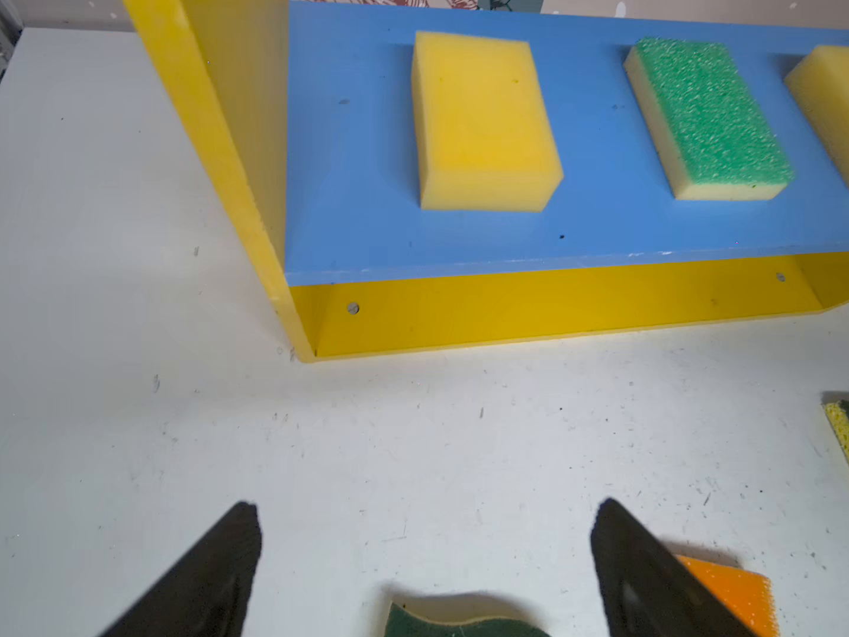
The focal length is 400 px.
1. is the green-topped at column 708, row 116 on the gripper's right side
Yep.
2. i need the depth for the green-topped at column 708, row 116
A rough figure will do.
It's roughly 25 centimetres from the lens.
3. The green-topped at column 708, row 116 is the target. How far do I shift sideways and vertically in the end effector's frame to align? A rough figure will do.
Go 18 centimetres to the right and 7 centimetres up.
